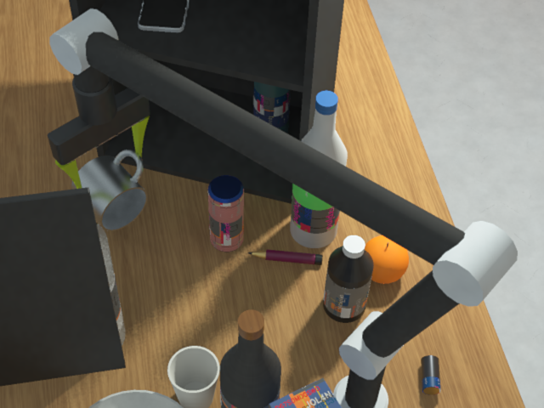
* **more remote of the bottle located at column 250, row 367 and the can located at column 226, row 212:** the can
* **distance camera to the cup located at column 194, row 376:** 4 feet
